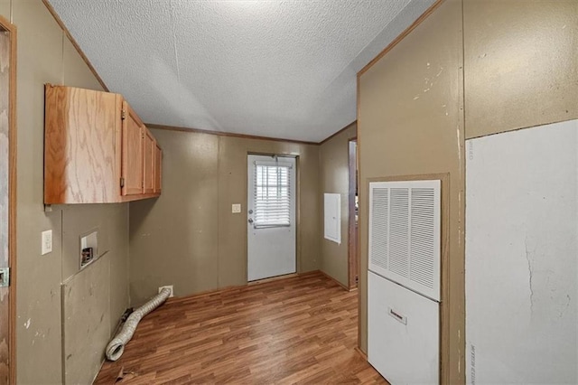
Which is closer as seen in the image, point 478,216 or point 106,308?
point 478,216

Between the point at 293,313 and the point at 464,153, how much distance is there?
2.26m

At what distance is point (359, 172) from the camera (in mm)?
1796

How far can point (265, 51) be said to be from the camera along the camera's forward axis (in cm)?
143

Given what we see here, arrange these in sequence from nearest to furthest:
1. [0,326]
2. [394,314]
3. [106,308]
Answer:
[0,326], [394,314], [106,308]

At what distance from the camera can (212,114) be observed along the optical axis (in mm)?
2400

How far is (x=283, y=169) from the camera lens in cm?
345

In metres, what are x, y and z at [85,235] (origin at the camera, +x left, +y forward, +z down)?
(1.39, 1.46, 0.29)

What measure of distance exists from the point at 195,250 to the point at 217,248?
276 millimetres

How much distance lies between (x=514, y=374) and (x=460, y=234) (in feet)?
1.94

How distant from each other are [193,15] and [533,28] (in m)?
1.53

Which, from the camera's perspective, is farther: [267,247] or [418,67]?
[267,247]

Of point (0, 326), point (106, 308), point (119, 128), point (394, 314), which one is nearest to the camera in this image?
point (0, 326)

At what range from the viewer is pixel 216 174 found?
2965 mm

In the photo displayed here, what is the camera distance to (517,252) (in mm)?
889

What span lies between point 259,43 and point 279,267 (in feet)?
9.69

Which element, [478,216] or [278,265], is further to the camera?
[278,265]

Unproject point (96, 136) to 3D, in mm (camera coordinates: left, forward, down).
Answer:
(1006, 1121, -290)

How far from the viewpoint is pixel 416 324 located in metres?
1.31

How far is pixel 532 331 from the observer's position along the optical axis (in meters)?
0.85

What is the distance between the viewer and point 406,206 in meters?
1.36

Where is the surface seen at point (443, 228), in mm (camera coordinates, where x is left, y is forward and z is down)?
(-841, 1166, 194)

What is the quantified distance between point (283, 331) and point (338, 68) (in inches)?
95.8
